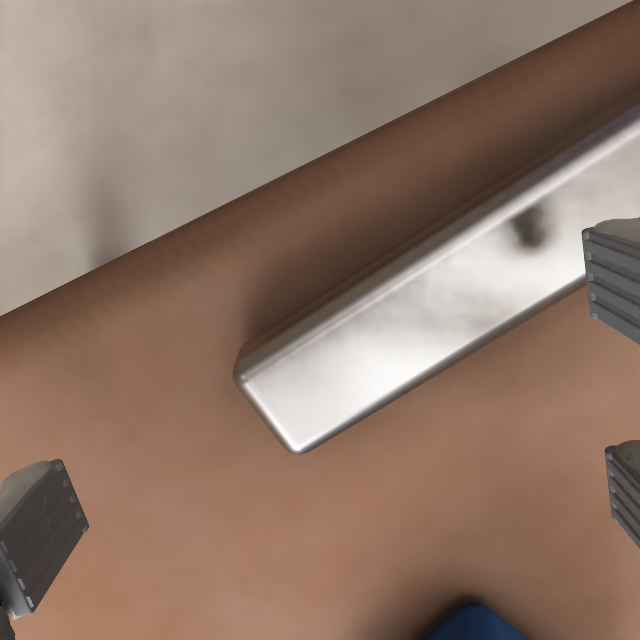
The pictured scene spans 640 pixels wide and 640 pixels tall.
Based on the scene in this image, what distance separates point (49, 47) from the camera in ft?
2.956

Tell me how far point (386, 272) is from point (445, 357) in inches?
1.15

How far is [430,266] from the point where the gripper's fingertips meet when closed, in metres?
0.053

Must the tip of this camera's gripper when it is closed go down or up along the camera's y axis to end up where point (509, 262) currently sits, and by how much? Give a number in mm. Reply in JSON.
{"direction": "up", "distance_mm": 44}

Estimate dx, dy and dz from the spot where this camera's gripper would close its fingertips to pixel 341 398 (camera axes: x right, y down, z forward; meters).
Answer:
(0.004, -0.006, 0.026)

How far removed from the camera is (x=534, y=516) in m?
0.212

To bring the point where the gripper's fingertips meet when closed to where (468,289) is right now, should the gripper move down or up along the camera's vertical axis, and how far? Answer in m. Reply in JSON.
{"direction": "up", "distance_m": 0.037}

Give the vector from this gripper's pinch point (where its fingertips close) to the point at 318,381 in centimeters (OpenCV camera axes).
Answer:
(-0.2, -1.1, 2.5)

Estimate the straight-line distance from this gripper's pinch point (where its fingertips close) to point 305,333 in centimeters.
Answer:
3.3

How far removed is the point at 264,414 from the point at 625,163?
4.60 inches

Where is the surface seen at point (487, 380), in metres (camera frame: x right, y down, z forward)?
(0.055, 0.020, 0.197)

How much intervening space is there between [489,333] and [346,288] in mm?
41

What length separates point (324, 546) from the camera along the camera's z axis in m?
0.216

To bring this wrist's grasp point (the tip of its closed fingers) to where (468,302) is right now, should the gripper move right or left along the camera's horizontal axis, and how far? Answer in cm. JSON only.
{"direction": "right", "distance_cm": 3.8}

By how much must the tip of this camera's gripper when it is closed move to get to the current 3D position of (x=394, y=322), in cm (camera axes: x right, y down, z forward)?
(1.8, -2.8, 1.9)

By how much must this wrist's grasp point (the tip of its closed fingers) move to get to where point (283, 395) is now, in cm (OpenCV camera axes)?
(-1.2, -0.7, 2.6)

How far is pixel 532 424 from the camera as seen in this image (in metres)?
0.202

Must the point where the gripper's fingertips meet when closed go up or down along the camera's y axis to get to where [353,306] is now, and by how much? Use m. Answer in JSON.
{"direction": "up", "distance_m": 0.032}

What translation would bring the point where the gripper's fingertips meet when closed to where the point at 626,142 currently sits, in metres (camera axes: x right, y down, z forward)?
(0.075, -0.073, 0.005)

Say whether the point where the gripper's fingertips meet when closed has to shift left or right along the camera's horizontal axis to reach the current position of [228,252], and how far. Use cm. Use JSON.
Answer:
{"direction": "left", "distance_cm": 3.1}
